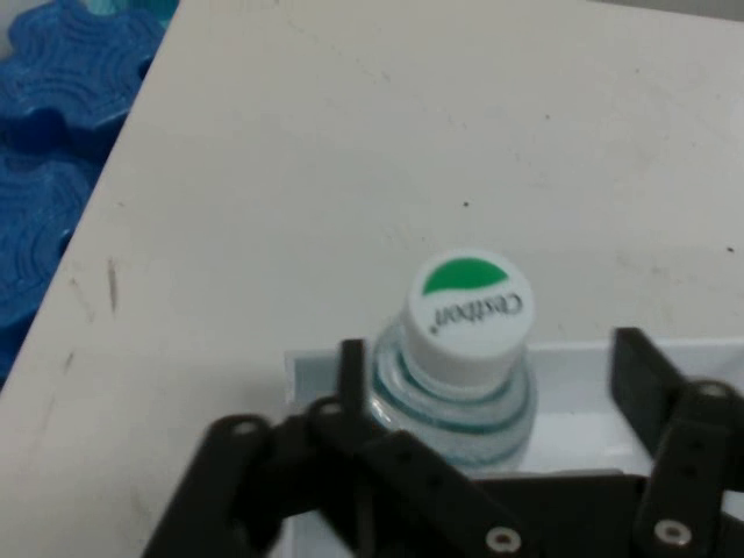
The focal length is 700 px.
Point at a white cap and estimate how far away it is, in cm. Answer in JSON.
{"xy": [469, 313], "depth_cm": 16.2}
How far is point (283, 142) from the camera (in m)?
0.44
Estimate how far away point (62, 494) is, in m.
0.33
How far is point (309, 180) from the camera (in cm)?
42.7
